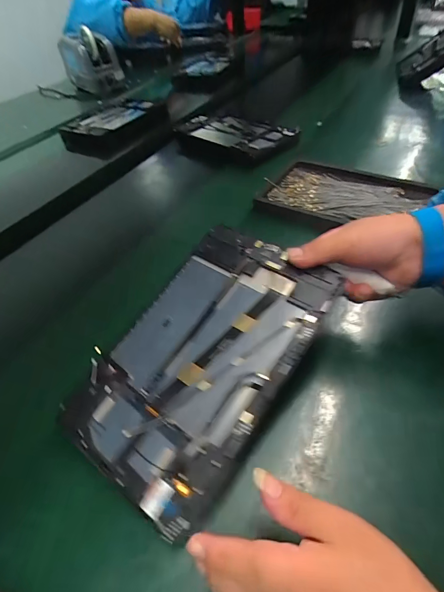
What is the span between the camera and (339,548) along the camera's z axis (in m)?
0.180

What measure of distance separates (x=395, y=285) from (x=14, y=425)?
38.9 cm

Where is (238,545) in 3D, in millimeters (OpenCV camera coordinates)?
(9, 137, 187)

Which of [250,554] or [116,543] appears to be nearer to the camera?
[250,554]

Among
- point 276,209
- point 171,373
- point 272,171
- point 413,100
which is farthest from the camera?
point 413,100

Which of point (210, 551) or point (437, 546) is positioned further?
point (437, 546)

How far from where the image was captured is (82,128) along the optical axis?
0.820 meters

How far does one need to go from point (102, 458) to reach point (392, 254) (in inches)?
11.20

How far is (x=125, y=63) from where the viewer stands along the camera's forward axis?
1431mm

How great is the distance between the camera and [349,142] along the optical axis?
971 mm

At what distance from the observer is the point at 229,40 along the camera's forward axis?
1.628m

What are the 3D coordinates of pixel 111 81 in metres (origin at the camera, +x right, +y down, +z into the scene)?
(-0.372, -0.723, 1.142)

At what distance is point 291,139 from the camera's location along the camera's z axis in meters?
0.709

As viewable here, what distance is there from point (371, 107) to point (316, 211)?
71.0cm

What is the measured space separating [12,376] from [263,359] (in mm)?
265

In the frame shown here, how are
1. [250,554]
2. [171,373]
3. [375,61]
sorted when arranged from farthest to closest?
[375,61], [171,373], [250,554]

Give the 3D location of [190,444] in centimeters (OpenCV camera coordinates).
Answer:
(-2.4, 11.2, 25.7)

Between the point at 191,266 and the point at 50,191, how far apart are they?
2.737 feet

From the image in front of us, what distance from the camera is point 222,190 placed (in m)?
0.695

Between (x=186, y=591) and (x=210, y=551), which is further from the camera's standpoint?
(x=186, y=591)

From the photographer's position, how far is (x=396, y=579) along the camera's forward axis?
0.564 ft

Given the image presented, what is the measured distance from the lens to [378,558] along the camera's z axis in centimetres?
18.1

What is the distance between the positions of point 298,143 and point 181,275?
531 millimetres
